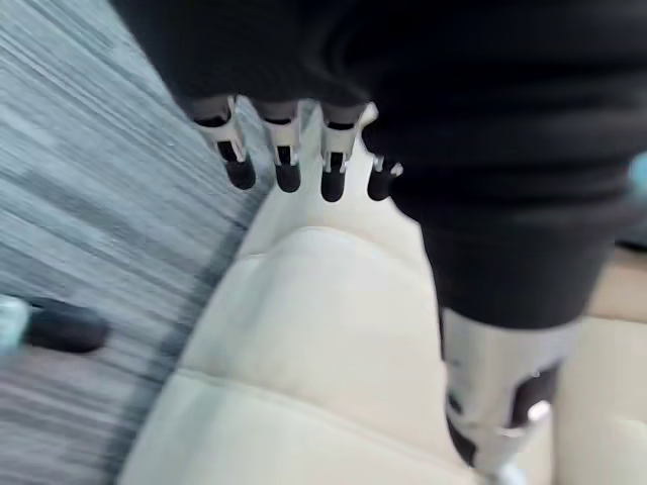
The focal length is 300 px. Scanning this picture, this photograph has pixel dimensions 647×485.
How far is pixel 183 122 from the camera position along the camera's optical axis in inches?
24.79

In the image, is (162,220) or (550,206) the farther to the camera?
(162,220)

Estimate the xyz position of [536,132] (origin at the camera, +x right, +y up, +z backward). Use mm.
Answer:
(28, 17, -42)

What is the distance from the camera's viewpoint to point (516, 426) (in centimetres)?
7.1

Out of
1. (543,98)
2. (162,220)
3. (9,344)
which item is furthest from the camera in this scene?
(162,220)

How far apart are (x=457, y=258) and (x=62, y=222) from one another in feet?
2.02

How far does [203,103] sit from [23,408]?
0.56 metres

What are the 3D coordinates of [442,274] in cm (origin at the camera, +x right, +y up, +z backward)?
(2.2, -0.4, -6.1)

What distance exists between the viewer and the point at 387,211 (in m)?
0.34

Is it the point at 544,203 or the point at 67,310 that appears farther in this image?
the point at 67,310

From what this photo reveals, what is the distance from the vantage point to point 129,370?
1.634ft

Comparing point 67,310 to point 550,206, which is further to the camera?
point 67,310

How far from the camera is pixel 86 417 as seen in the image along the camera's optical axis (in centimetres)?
45.3

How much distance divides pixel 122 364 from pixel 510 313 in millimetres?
600

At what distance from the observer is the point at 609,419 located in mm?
514

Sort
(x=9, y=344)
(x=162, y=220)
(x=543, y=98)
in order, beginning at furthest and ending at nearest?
(x=162, y=220) → (x=9, y=344) → (x=543, y=98)

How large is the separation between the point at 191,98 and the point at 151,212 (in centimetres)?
55.9

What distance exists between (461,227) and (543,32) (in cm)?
2.7

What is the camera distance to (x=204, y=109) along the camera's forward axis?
11.0 centimetres

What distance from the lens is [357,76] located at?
58 mm

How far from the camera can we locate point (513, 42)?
0.131ft

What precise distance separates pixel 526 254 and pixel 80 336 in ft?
1.88

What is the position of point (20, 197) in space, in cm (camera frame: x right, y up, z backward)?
(-46.5, 8.3, -45.2)
